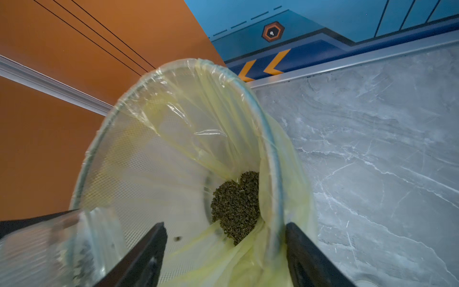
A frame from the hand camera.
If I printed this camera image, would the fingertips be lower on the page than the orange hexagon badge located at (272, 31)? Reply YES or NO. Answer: YES.
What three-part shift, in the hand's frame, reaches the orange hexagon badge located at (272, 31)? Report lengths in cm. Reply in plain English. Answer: To get to the orange hexagon badge located at (272, 31): 9.8 centimeters to the right, 12.8 centimeters up and 33.9 centimeters forward.
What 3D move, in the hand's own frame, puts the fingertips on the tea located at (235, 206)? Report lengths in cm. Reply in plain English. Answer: The TCP reaches the tea located at (235, 206) after a tool-frame translation of 2.0 centimeters to the right, 16.3 centimeters down and 16.8 centimeters forward.
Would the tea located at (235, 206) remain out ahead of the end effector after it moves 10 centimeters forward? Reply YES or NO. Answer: YES
